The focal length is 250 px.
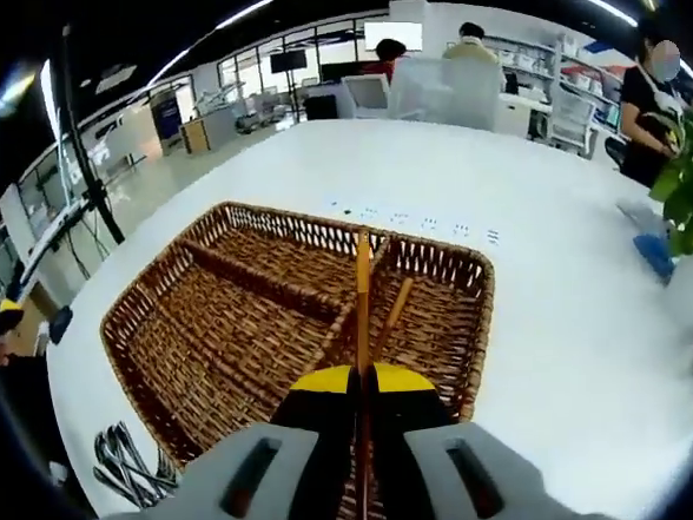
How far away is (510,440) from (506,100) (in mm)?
2705

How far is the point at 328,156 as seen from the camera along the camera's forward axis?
1.719 ft

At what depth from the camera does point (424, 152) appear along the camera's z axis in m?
0.491

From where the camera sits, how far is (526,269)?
0.228 m

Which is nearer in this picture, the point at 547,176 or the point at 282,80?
the point at 547,176

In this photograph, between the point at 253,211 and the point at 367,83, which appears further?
the point at 367,83

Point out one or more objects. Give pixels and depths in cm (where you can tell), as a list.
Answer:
- basket (204,333): 21.9 cm
- thin wooden-handled utensil (363,291)

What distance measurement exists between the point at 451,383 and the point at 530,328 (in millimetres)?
100

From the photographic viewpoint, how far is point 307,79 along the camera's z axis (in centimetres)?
388.3

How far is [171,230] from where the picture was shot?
39.1cm

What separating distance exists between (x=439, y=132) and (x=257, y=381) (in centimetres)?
71.8

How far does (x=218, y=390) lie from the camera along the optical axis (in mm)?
174

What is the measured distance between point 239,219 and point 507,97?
282.8cm

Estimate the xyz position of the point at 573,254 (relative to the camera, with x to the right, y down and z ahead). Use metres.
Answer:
(0.303, -0.005, 0.230)

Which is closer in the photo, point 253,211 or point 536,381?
point 536,381

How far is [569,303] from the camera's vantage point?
18.4 cm

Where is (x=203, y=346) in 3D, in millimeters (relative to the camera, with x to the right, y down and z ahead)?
(-143, 86, 207)

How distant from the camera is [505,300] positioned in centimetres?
20.8
